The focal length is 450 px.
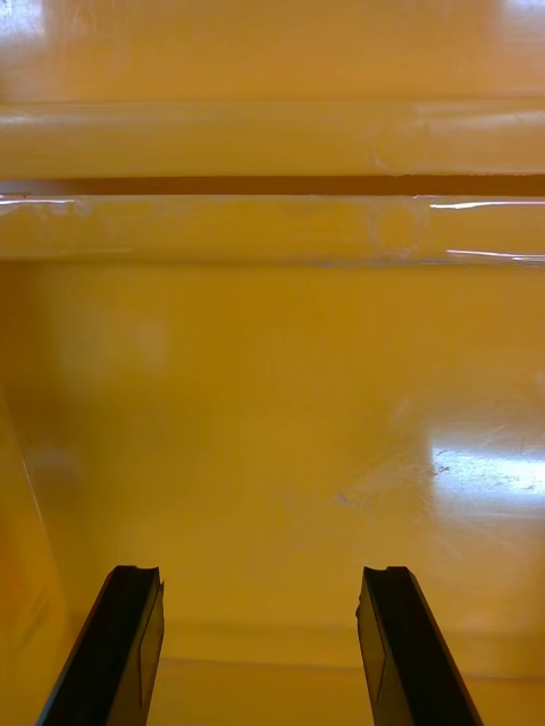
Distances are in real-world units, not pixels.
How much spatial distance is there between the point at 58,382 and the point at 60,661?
18.1cm

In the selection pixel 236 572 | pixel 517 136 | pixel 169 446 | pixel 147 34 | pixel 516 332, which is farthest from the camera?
pixel 236 572

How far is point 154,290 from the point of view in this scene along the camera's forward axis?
7.00 inches

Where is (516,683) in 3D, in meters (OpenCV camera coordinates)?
(0.153, 0.195, 0.269)

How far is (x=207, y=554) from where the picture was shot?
0.784 feet

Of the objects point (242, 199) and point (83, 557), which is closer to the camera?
point (242, 199)

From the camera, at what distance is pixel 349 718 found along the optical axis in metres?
0.25

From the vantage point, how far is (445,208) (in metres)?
0.10

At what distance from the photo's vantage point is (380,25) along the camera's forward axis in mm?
137

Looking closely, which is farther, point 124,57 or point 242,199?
point 124,57

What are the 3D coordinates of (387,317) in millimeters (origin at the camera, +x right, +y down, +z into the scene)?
(49, -18, 178)

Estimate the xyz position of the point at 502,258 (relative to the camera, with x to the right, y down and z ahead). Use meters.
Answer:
(0.055, -0.024, 0.103)

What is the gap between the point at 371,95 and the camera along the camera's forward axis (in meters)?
0.14

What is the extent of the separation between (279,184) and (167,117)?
0.03 metres

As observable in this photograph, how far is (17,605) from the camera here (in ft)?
0.73

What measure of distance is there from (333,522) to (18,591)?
0.529 ft

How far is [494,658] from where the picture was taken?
0.868ft

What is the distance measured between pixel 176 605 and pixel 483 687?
0.19 meters

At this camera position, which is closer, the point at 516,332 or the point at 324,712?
the point at 516,332

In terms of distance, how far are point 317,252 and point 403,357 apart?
94mm

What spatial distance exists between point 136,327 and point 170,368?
0.073 ft

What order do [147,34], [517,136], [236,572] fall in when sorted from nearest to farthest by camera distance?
[517,136] → [147,34] → [236,572]

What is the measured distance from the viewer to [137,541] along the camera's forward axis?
0.781ft
